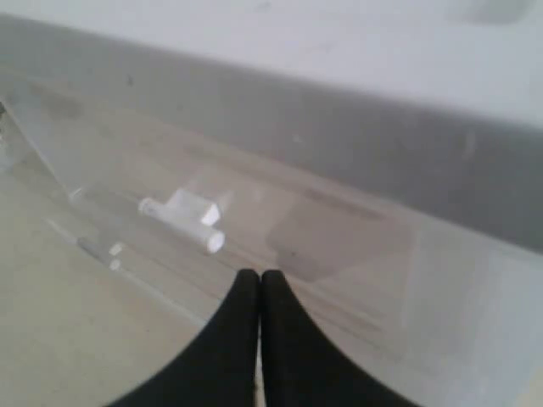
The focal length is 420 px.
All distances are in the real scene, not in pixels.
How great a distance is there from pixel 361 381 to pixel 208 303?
0.817ft

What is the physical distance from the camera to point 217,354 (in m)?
0.07

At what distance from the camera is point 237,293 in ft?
0.32

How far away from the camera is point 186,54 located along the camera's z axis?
7.6 centimetres

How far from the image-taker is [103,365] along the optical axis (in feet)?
0.95

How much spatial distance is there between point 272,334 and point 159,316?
25.1 cm

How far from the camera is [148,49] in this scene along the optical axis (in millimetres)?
80

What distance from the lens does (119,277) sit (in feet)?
1.12

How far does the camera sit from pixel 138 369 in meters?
0.28

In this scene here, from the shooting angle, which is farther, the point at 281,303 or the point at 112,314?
the point at 112,314

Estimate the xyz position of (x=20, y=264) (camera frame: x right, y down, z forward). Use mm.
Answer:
(-215, 68, 363)

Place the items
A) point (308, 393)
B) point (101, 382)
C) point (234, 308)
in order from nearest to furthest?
1. point (308, 393)
2. point (234, 308)
3. point (101, 382)

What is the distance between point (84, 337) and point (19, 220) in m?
0.16

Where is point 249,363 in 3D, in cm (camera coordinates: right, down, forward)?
(-0.4, 3.0, 7.2)

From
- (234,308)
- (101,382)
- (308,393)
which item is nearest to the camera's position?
(308,393)

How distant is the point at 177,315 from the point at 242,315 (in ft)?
0.78

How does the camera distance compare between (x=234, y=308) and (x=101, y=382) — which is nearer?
(x=234, y=308)

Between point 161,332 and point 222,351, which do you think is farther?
point 161,332

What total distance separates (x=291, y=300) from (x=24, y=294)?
1.065 feet

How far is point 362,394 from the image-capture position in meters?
0.06

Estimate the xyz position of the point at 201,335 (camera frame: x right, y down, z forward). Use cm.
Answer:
(-1.3, 2.9, 8.1)

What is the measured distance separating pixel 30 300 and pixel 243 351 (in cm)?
32.7

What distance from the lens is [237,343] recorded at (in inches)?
3.06
